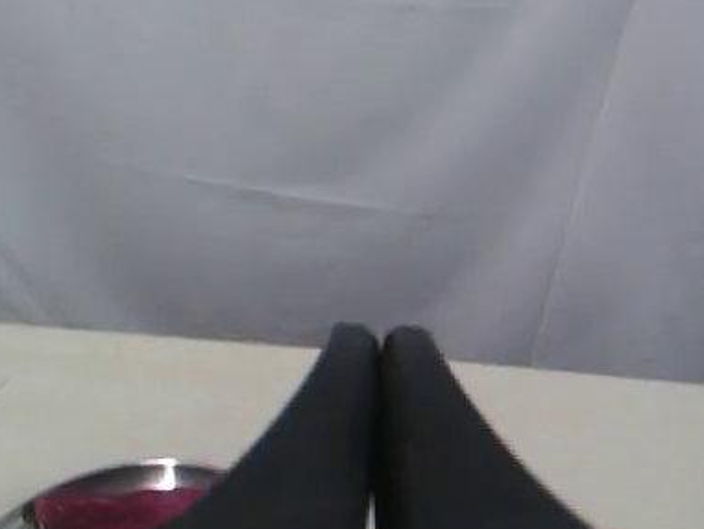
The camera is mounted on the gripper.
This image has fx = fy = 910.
quick q: the spot at column 409, row 483 under 120 mm from the cam?
1) Yes
2) No
=> 1
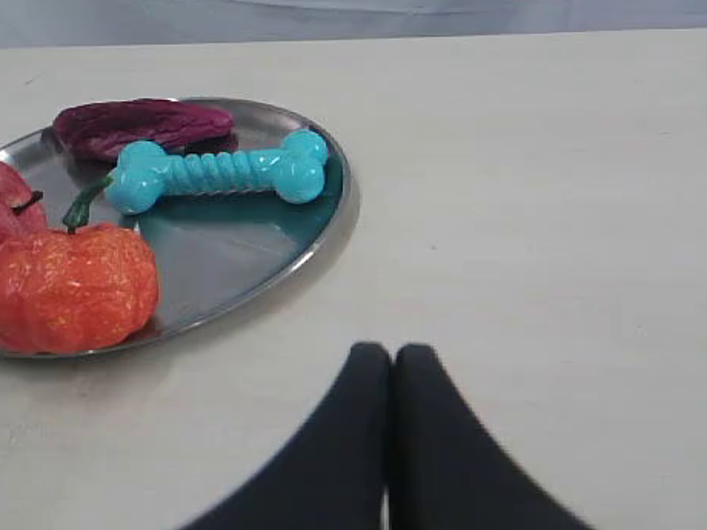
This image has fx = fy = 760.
quick q: the spot at column 106, row 96 under 290 mm from the cam?
1) Yes
2) No
=> 2
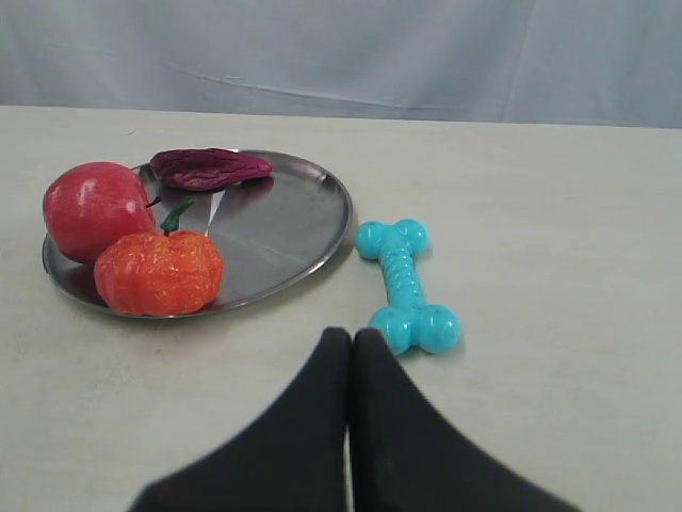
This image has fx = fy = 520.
quick q: the spot at column 549, row 184 under 300 mm from the cam?
1) No
2) Yes
=> 1
